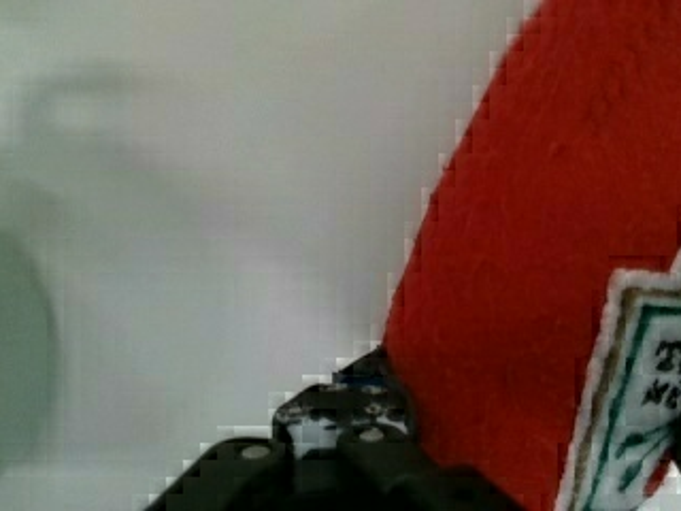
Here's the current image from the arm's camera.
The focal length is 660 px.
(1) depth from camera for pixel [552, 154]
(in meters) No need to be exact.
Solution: 0.12
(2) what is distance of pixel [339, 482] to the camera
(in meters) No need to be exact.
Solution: 0.10
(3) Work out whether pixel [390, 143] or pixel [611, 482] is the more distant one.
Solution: pixel [390, 143]
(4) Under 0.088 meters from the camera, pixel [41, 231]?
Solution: No
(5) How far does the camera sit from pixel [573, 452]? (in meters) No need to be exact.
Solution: 0.13
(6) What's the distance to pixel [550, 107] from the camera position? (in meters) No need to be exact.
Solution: 0.12
